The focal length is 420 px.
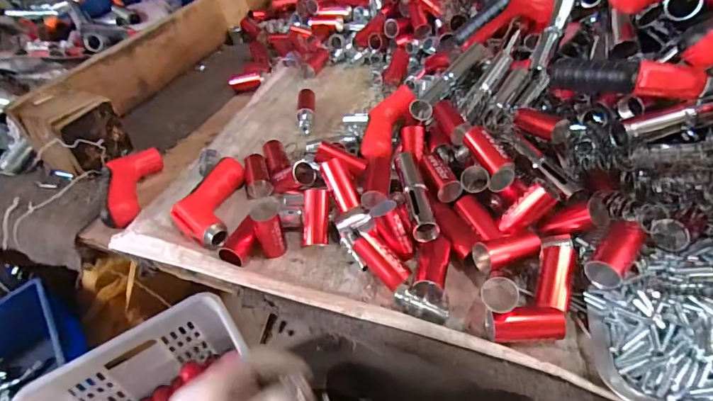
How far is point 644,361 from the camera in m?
0.329

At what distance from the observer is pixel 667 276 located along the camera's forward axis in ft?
1.195

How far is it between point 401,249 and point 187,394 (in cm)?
23.6

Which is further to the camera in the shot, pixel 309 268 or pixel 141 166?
pixel 141 166

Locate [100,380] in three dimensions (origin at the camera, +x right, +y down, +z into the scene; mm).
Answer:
(-465, 328, 764)

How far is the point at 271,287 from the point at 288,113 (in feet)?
1.194

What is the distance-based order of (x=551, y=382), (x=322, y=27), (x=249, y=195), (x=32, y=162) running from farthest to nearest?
(x=322, y=27)
(x=32, y=162)
(x=249, y=195)
(x=551, y=382)

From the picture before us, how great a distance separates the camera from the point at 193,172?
1.925 feet

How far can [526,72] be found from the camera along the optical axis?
55.2cm

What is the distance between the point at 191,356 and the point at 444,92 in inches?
27.39

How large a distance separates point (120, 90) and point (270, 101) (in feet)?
0.801

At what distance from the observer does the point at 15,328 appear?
1020 millimetres

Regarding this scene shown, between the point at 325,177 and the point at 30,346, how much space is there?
104.8 cm

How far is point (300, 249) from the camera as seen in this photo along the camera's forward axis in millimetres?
482

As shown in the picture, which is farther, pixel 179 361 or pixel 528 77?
pixel 179 361

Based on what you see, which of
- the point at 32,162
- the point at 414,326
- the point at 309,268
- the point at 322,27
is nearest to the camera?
the point at 414,326

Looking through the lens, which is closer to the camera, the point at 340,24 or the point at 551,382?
the point at 551,382

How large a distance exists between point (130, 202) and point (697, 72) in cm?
64.1

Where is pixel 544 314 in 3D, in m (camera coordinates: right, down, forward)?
(0.164, 0.100, 0.367)

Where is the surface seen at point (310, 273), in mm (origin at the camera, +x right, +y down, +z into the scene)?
(-50, 79, 453)

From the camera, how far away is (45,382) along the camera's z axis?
70.5 centimetres

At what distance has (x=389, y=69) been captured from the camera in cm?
71.9

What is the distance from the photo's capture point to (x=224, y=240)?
48.5 cm
